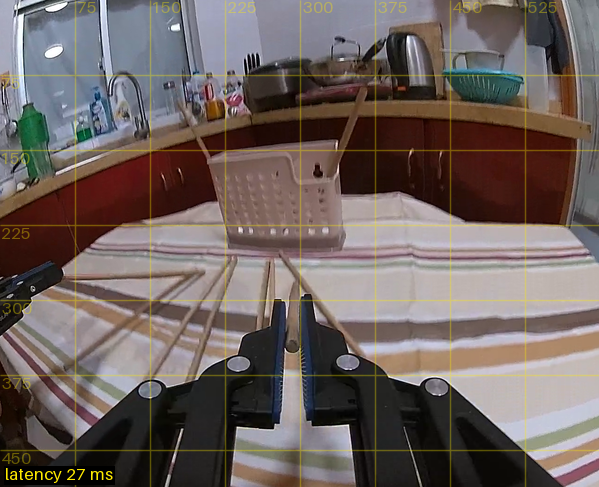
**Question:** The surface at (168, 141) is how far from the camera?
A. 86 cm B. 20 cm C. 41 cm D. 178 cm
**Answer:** A

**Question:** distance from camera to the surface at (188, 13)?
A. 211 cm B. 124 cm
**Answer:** B

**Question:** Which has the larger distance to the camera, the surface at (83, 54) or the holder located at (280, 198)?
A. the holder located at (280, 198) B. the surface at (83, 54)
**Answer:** B

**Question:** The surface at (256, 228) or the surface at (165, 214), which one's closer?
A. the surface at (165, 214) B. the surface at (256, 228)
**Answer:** B

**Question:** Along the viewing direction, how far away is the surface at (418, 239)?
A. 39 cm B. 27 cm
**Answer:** A

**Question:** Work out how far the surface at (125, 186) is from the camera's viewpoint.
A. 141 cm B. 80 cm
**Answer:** B

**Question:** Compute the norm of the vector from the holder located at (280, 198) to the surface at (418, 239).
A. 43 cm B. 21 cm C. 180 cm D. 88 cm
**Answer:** B

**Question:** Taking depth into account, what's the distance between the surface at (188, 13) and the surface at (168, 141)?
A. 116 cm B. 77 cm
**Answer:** A

